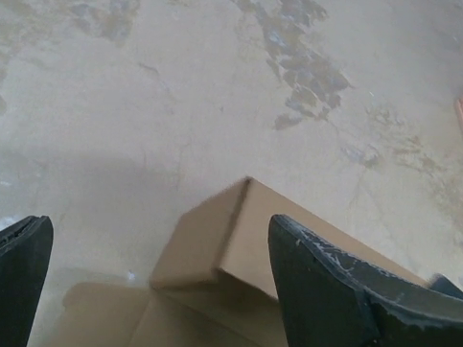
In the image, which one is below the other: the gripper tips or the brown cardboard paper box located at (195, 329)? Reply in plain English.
In the image, the brown cardboard paper box located at (195, 329) is below the gripper tips.
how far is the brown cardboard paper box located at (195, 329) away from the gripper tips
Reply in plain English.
Looks like 0.160 meters.
